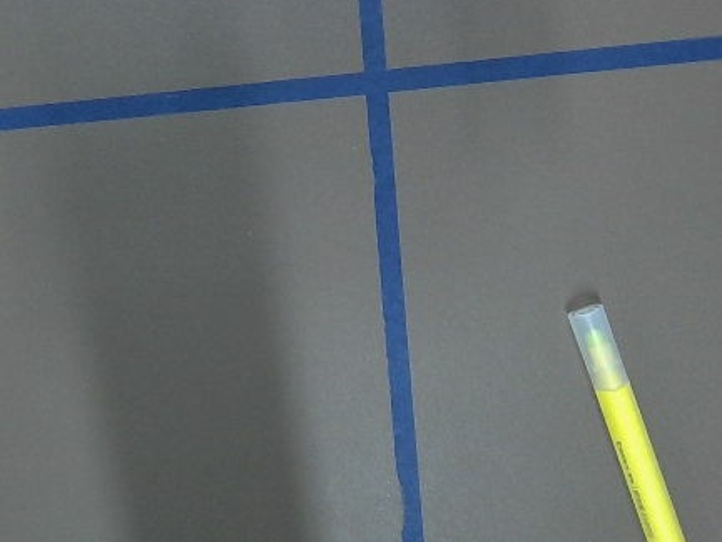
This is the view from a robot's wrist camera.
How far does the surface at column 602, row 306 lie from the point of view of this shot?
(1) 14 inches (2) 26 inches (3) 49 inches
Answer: 1
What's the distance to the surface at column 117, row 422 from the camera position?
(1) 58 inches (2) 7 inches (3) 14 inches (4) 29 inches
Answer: 3
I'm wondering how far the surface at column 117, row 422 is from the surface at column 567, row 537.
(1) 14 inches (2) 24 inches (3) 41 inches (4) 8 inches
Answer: 4
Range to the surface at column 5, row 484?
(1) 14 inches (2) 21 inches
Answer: 1
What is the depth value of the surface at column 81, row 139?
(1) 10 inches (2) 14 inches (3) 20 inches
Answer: 2
